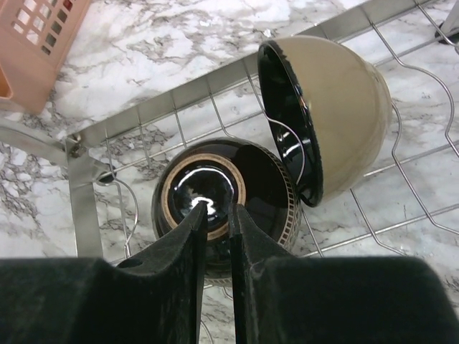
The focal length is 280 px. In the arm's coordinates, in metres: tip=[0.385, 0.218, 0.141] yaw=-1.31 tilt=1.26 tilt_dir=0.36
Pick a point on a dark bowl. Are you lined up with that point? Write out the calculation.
Dark bowl: at (222, 172)
Going straight down, the gripper lands at: (224, 213)
Gap right in the image ≈ -0.001 m
Gap up in the image ≈ 0.025 m
Image right, in the arm's axes = (cos(yaw), sin(yaw)) = (cos(-1.31), sin(-1.31)) = (0.258, -0.966)
Image up, in the arm's axes = (-sin(yaw), cos(yaw)) = (0.966, 0.258)
Move = gap right · image right + gap up · image up = -0.001 · (0.258, -0.966) + 0.025 · (0.966, 0.258) = (0.024, 0.007) m
Target = tip + move = (0.385, 0.218) + (0.024, 0.007) = (0.409, 0.225) m
Length of the move = √(0.024² + 0.007²) = 0.025 m
Lined up (within 0.02 m)? 0.025 ≥ 0.02, so no
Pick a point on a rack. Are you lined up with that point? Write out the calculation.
Rack: at (128, 146)
Going straight down, the gripper lands at: (224, 213)
Gap right in the image ≈ -0.149 m
Gap up in the image ≈ 0.112 m
Image right, in the arm's axes = (cos(yaw), sin(yaw)) = (cos(-1.31), sin(-1.31)) = (0.258, -0.966)
Image up, in the arm's axes = (-sin(yaw), cos(yaw)) = (0.966, 0.258)
Move = gap right · image right + gap up · image up = -0.149 · (0.258, -0.966) + 0.112 · (0.966, 0.258) = (0.070, 0.173) m
Target = tip + move = (0.385, 0.218) + (0.070, 0.173) = (0.455, 0.391) m
Length of the move = √(0.070² + 0.173²) = 0.187 m
Lined up (within 0.02 m)? 0.187 ≥ 0.02, so no
